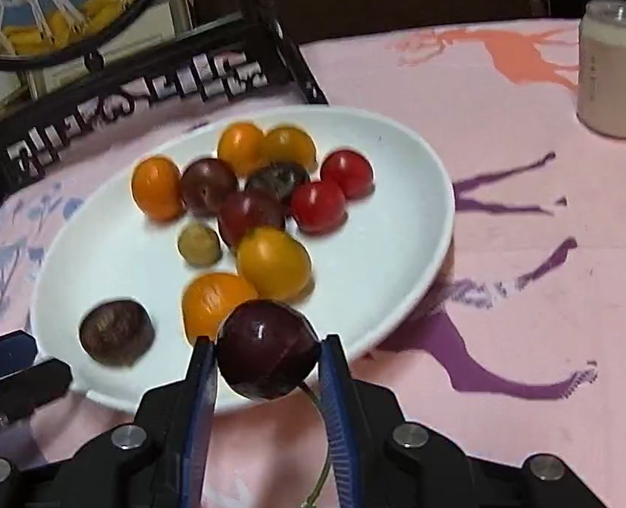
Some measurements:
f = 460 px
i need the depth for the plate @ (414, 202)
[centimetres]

That's 25.5 centimetres.

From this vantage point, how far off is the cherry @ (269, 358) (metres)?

Depth: 0.116 metres.

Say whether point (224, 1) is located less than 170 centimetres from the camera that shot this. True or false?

True

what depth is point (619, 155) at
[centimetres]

I'd say 26.2 centimetres.

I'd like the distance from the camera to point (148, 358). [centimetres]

22.6 centimetres or so.

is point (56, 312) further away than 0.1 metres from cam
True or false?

True

